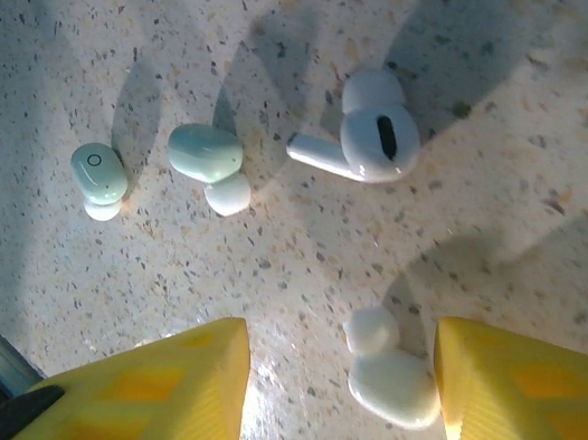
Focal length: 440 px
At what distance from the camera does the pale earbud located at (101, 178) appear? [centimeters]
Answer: 14.3 cm
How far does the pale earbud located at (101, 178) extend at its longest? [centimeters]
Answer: 2.7 cm
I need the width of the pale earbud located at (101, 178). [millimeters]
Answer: 14 mm
